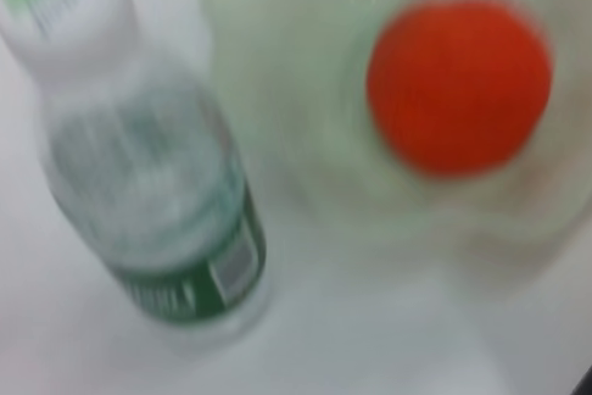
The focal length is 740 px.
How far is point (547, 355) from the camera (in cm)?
30.7
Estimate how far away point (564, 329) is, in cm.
31.2
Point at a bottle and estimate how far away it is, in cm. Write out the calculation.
Location: (154, 176)
Endpoints: (41, 162), (214, 100)
Size in the image = sqrt((214 - 41)^2 + (162 - 100)^2) = 184 px
Real size: about 5.5 cm
Depth = focal length * real size / size in the image = 740 * 5.5 / 184 = 22.1 cm
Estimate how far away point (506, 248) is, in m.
0.332
